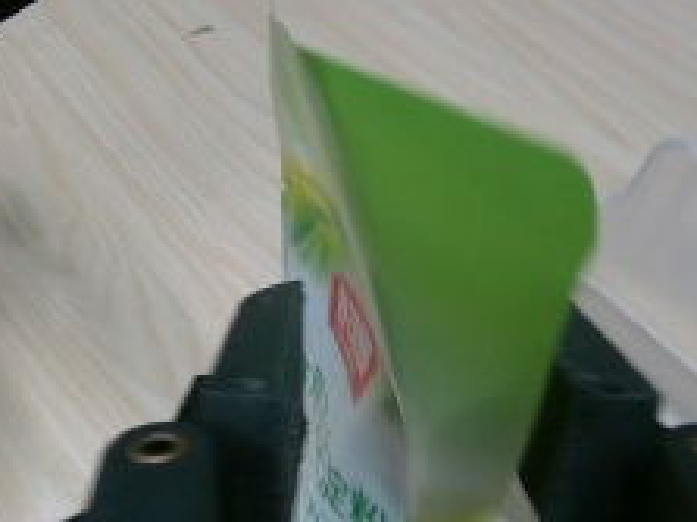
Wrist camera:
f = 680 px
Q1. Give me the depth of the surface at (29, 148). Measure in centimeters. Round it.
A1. Around 39 cm.

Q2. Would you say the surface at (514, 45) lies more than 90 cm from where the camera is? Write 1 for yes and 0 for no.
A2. 0

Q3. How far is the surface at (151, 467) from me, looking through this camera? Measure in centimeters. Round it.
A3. Around 7 cm.

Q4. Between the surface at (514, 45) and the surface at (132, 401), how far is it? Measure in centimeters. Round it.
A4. Around 27 cm.

